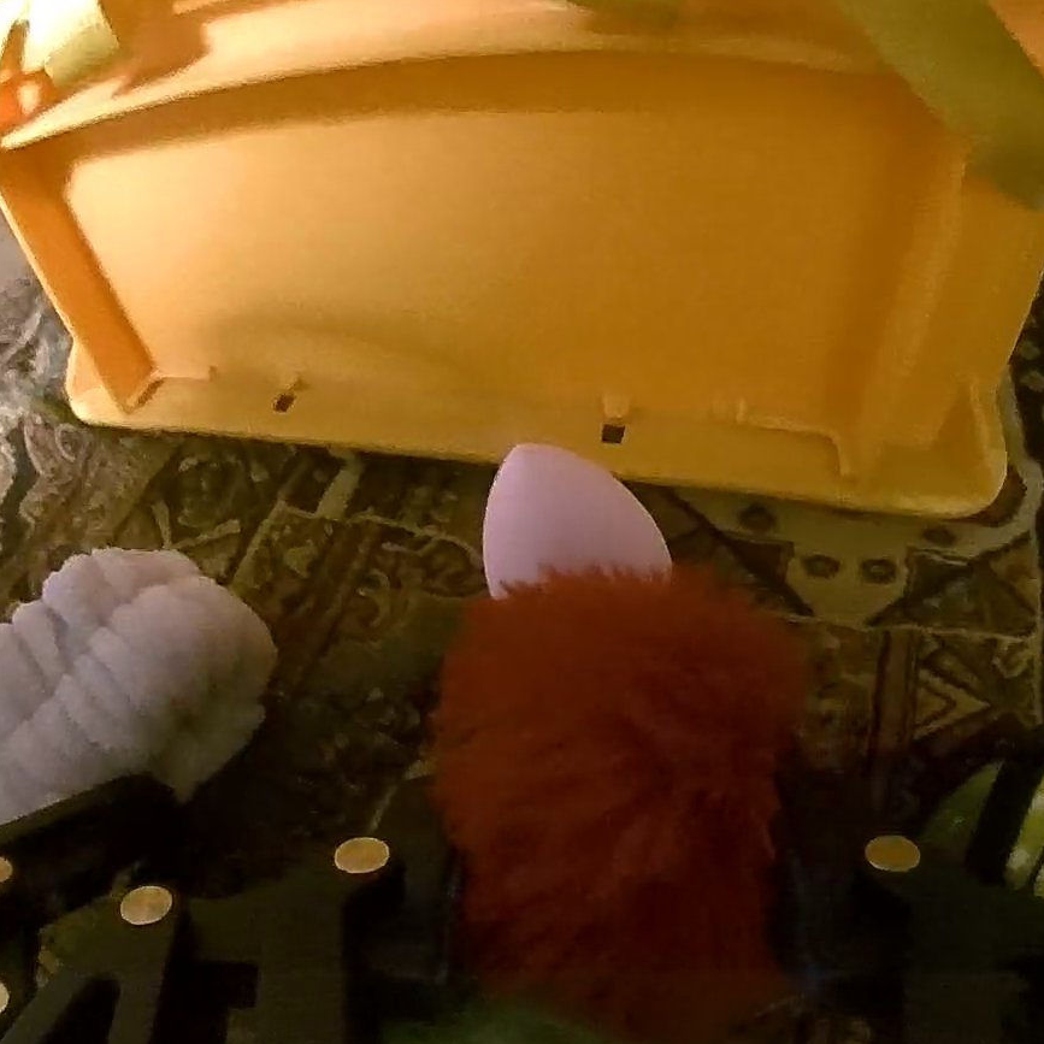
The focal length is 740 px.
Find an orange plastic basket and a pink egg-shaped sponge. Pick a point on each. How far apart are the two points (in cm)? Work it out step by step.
Orange plastic basket: pixel (518, 222), depth ≈ 13.9 cm
Pink egg-shaped sponge: pixel (572, 529), depth ≈ 13.8 cm
Offset across the image ≈ 6.2 cm
Depth offset = 13.9 - 13.8 = 0.1 cm
Straight-line distance = sqrt(offset across the image^2 + depth offset^2) = sqrt(6.2^2 + 0.1^2) = 6.2 cm
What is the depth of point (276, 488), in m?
0.193
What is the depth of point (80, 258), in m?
0.157
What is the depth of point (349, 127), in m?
0.122
